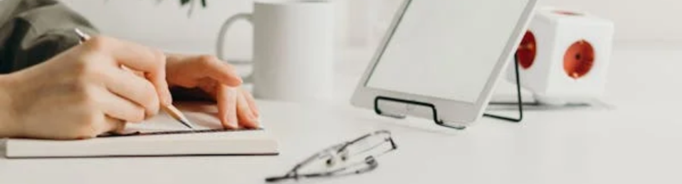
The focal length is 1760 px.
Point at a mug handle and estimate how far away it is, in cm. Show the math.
Location: (222, 41)
Opposite edges: (231, 17), (244, 81)
Size in the image = sqrt((244 - 231)^2 + (81 - 17)^2) = 65 px
Real size ≈ 6.4 cm
Distance from the camera = focal length * real size / size in the image = 1760 * 6.4 / 65 = 173.3 cm
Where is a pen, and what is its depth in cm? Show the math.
Location: (165, 109)
Opposite edges: (74, 29), (192, 127)
Size in the image = sqrt((192 - 74)^2 + (127 - 29)^2) = 153 px
Real size ≈ 12.1 cm
Distance from the camera = focal length * real size / size in the image = 1760 * 12.1 / 153 = 139.2 cm
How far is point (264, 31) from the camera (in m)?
1.625
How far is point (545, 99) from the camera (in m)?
1.625
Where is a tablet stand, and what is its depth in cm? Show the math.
Location: (435, 111)
Opposite edges: (374, 111), (521, 100)
Size in the image = sqrt((521 - 374)^2 + (111 - 100)^2) = 147 px
Real size ≈ 12.4 cm
Distance from the camera = focal length * real size / size in the image = 1760 * 12.4 / 147 = 148.5 cm
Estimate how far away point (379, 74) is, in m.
1.558
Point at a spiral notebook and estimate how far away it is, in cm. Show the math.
Location: (157, 140)
Opposite edges: (7, 148), (269, 133)
Size in the image = sqrt((269 - 7)^2 + (148 - 133)^2) = 262 px
Real size ≈ 19.8 cm
Distance from the camera = focal length * real size / size in the image = 1760 * 19.8 / 262 = 133.0 cm
